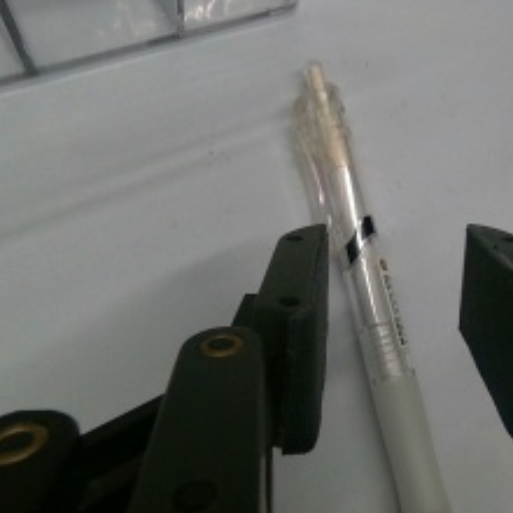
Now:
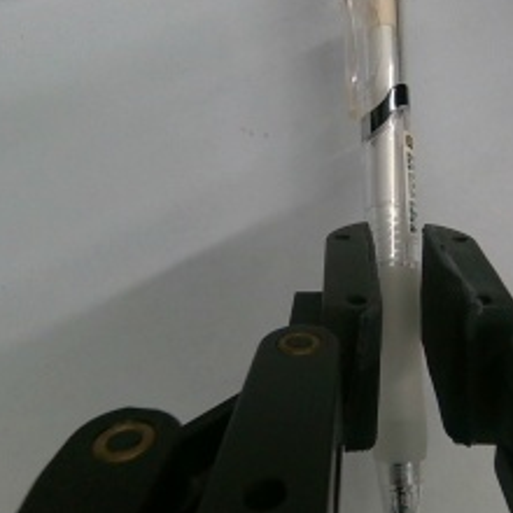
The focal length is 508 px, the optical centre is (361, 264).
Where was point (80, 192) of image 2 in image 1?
hidden
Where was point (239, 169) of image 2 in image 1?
hidden
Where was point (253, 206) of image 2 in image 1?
hidden
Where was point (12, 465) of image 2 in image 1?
out of view
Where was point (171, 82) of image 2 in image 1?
[138, 331]
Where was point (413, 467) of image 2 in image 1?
out of view
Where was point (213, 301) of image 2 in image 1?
out of view
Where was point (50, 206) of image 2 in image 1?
out of view
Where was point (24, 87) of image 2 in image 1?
out of view
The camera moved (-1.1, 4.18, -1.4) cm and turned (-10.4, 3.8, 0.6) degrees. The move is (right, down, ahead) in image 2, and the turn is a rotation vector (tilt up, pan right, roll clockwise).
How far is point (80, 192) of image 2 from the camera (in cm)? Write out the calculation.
Match in image 1: hidden, so can't triangulate
Depth ≈ 11.8 cm
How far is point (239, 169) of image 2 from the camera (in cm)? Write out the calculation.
Match in image 1: hidden, so can't triangulate
Depth ≈ 13.2 cm
